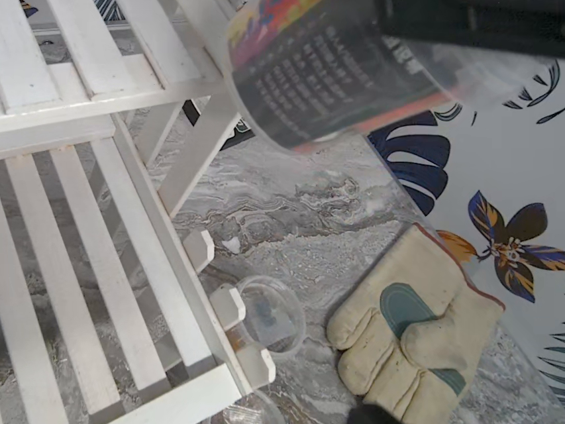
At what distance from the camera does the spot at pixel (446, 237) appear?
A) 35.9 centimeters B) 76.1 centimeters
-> B
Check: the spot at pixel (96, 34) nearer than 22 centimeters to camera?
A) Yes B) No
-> A
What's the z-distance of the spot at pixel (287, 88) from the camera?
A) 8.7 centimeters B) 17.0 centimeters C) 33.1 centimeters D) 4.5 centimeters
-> B
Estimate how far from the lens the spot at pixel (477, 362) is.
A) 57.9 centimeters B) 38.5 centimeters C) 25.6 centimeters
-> A
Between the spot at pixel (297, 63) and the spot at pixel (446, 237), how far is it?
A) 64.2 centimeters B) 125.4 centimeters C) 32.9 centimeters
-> A
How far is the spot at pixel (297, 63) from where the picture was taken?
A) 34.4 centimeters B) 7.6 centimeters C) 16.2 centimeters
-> C
